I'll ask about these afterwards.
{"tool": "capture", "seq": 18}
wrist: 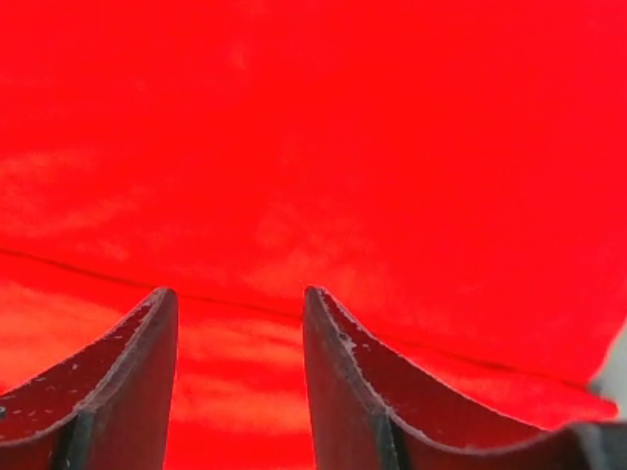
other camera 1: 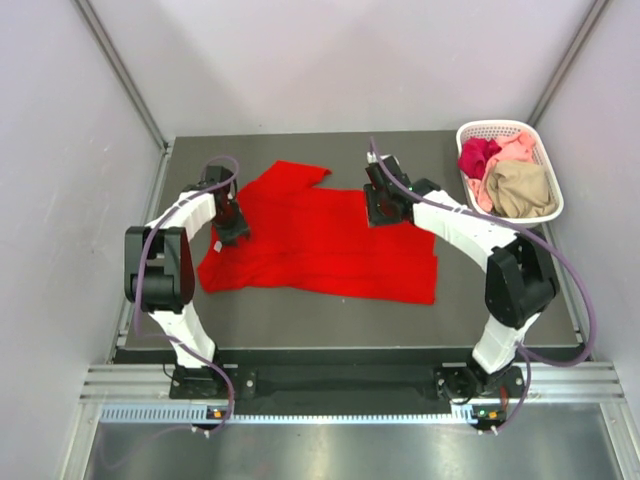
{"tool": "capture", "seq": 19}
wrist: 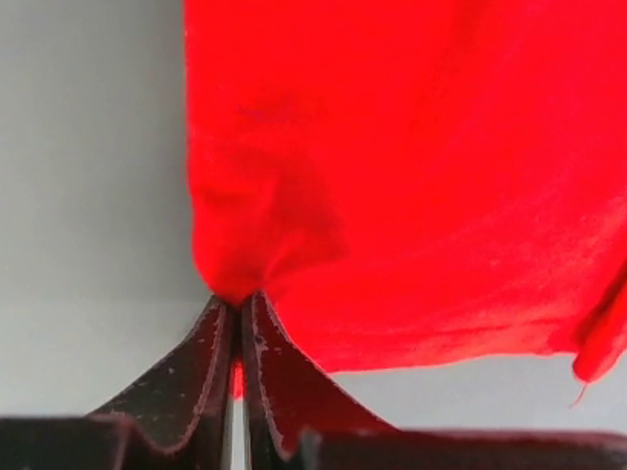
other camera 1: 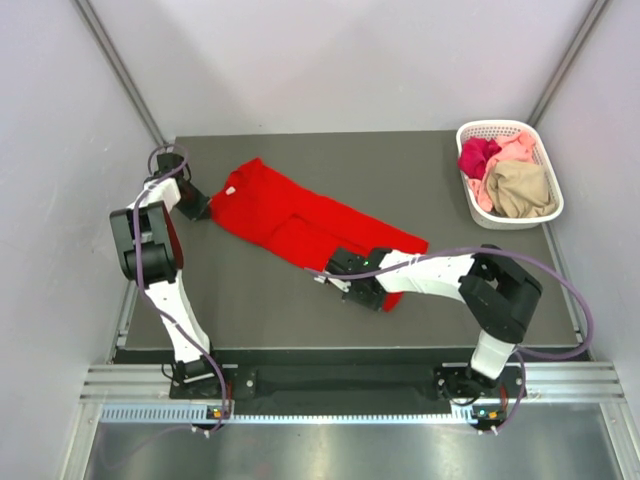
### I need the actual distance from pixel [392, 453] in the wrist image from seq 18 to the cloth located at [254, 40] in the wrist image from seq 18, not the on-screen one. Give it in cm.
19

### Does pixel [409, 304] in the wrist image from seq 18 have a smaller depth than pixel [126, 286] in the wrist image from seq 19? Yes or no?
no

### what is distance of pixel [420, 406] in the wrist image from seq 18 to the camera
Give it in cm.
8

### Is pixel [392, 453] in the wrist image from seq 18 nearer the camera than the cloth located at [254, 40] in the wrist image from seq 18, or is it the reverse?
pixel [392, 453] in the wrist image from seq 18

